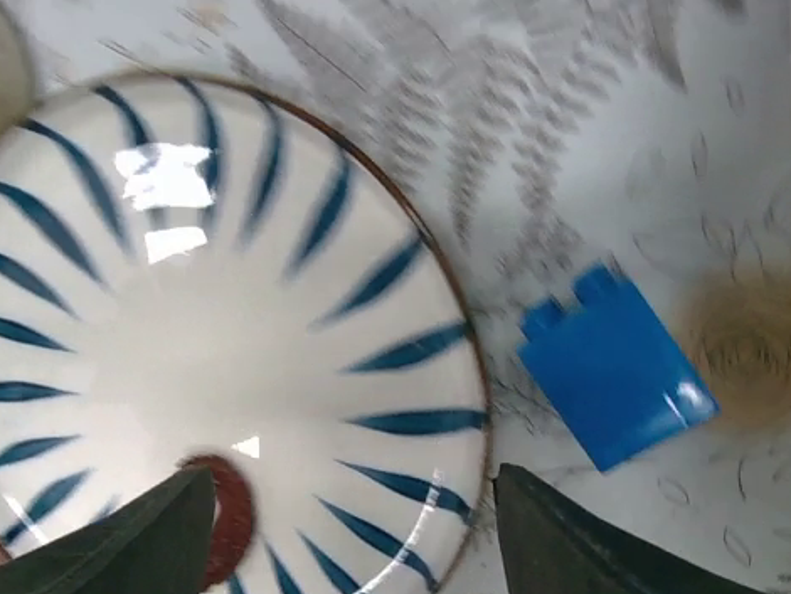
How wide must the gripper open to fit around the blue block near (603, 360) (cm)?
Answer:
3.1
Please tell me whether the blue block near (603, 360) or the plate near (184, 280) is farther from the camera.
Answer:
plate
